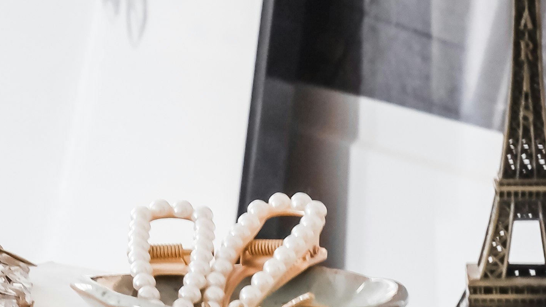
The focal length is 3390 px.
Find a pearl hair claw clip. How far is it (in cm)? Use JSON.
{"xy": [228, 258], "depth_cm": 98.9}
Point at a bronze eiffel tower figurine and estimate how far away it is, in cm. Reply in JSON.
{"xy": [524, 199], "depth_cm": 95.6}
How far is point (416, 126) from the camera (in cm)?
137.7
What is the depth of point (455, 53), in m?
1.352
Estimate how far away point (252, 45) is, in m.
1.431
